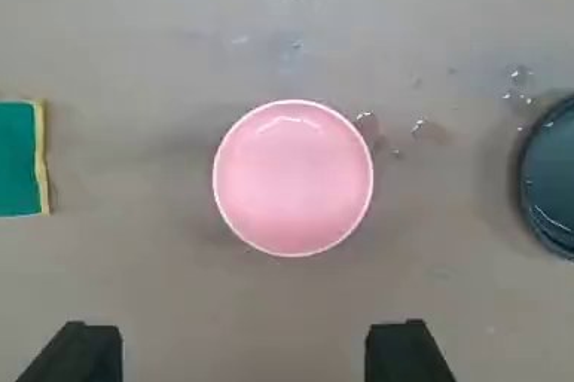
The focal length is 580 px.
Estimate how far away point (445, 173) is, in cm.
54.1
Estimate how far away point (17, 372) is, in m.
0.568
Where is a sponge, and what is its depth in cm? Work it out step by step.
Pixel: (2, 159)
Opposite edges: (1, 101), (5, 215)
Span in the image = √((5 − 1)² + (215 − 101)²) = 114 px
Real span ≈ 10.4 cm
Distance = focal length × real span ÷ span in the image = 580 × 10.4 ÷ 114 = 52.9 cm
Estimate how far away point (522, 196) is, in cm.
52.1
